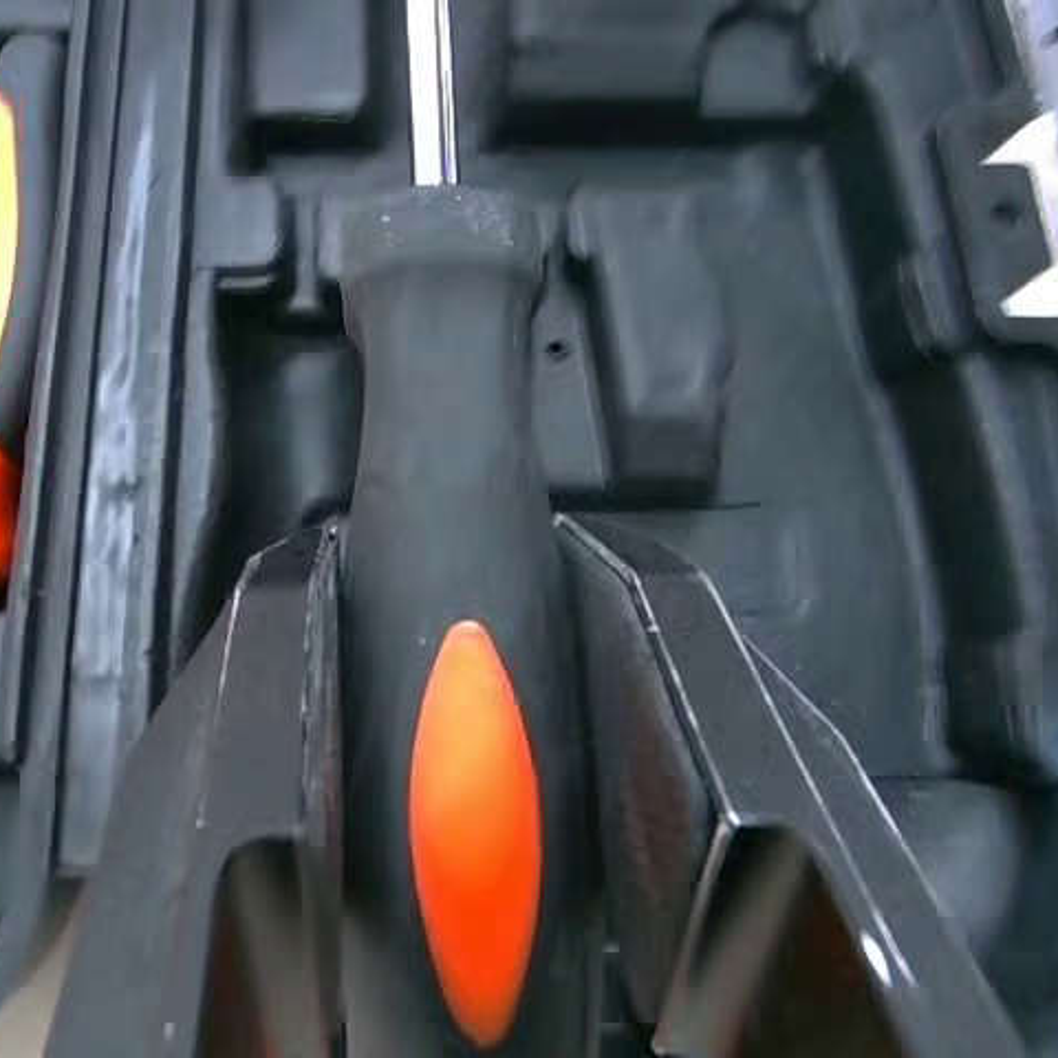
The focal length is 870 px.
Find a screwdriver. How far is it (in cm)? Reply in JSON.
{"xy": [468, 871], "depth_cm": 7.0}
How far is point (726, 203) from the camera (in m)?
0.154
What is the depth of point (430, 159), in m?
0.150
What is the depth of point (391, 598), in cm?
8.0
